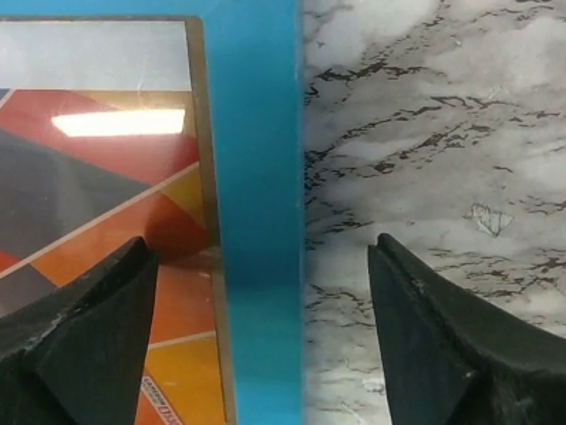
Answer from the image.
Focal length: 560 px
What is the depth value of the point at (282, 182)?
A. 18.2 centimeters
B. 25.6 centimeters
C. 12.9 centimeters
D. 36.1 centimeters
C.
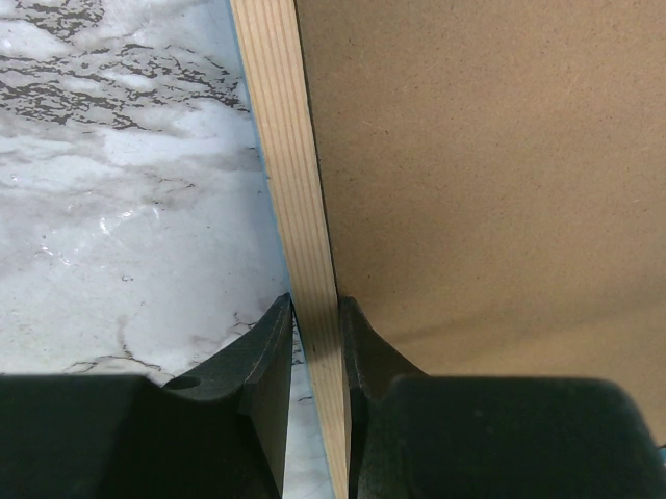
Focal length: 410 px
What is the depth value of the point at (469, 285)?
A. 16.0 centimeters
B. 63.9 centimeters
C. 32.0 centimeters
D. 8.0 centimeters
A.
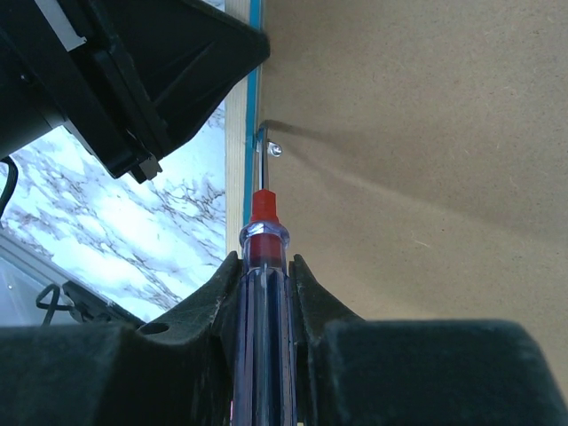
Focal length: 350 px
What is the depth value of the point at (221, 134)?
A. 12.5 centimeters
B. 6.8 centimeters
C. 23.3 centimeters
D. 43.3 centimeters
C.
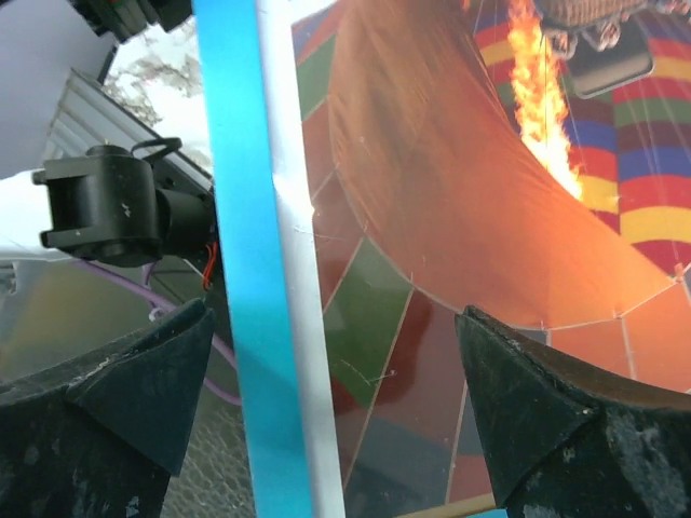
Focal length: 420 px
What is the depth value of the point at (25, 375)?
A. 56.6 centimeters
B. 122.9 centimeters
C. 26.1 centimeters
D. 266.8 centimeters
A.
